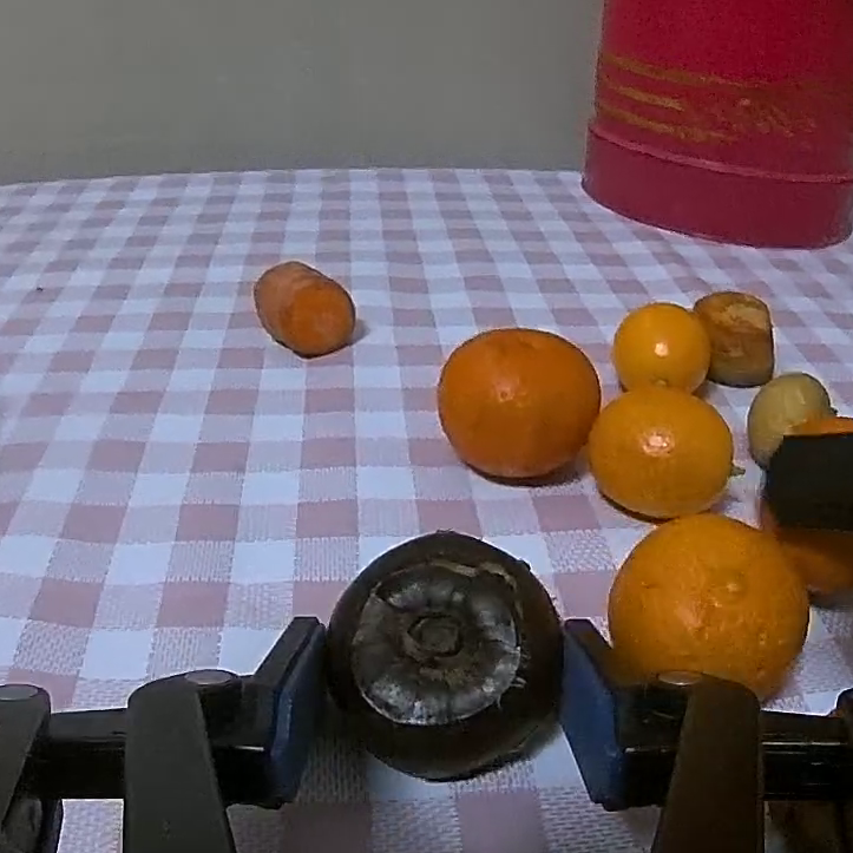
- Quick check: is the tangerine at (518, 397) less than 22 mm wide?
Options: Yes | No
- No
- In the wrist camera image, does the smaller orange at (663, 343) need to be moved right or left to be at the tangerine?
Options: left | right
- left
